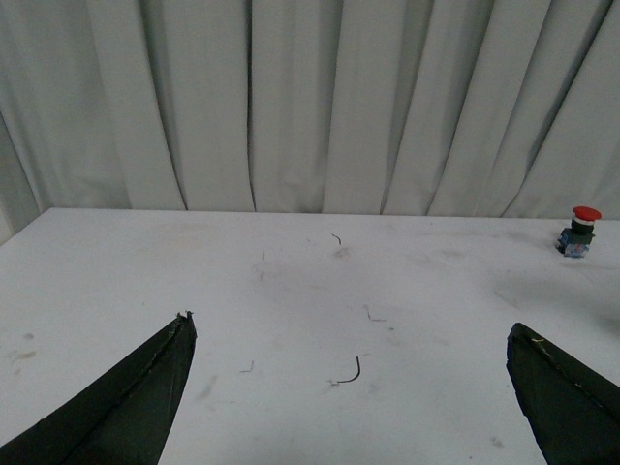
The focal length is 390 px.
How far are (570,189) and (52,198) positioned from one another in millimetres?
913

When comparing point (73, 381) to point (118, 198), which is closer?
point (73, 381)

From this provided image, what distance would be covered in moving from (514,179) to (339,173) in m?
0.30

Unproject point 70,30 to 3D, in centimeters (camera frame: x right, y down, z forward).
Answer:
(-32.5, -28.1, 51.8)

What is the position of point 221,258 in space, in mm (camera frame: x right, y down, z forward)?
(-132, 30, 575)

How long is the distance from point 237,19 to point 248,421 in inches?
18.94

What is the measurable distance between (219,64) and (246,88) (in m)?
0.05

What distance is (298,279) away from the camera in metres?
0.54

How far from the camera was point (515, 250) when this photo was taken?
24.49 inches

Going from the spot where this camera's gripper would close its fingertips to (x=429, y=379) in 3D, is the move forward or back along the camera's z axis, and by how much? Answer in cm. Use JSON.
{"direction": "forward", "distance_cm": 29.8}

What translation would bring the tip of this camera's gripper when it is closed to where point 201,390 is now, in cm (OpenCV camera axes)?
(-11.5, 12.8, 27.5)

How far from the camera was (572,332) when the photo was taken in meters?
0.47

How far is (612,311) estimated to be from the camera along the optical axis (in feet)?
1.65

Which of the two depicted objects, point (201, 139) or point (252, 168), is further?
point (252, 168)

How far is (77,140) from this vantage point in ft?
2.00

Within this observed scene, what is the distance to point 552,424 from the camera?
0.08m

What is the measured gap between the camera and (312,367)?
40.6 cm

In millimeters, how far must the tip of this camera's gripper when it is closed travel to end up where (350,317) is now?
384

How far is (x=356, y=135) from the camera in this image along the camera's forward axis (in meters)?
0.60

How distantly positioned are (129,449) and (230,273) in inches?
18.81

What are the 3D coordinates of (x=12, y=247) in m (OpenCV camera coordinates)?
(-0.454, 0.014, 0.583)

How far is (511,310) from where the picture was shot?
1.634ft

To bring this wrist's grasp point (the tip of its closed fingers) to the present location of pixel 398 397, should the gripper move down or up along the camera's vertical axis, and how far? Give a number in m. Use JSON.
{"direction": "down", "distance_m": 0.136}

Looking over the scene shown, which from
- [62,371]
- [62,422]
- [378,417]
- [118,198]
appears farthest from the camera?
[118,198]

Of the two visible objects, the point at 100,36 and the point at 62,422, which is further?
the point at 100,36

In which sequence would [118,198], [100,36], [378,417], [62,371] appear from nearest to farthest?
[378,417] → [62,371] → [100,36] → [118,198]

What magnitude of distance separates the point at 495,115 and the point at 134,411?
0.63 m
